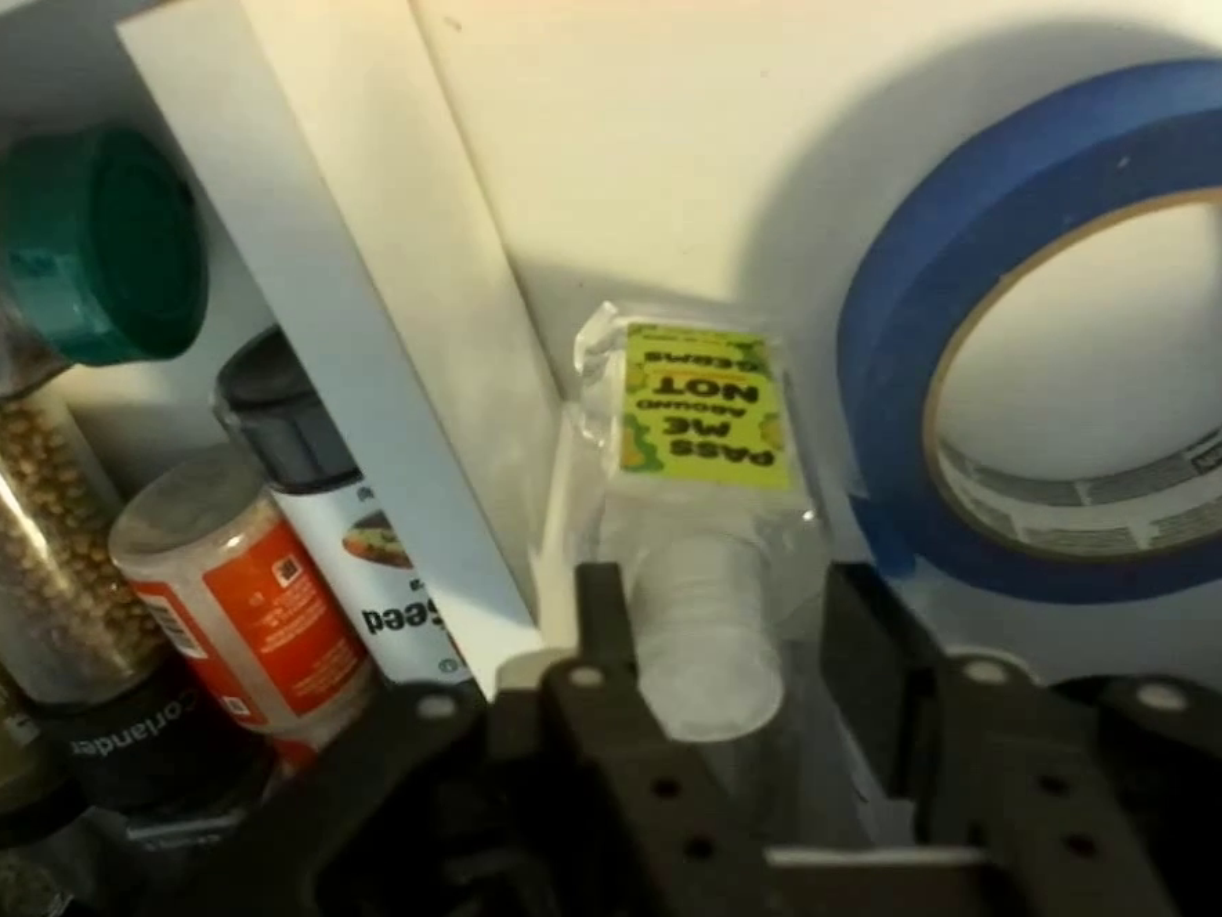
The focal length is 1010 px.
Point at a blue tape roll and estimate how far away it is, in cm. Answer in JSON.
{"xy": [1168, 133], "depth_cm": 16.0}
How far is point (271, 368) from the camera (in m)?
0.20
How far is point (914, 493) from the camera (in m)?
0.21
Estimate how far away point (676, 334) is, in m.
0.20
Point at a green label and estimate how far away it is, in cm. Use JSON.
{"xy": [701, 419], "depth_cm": 17.7}
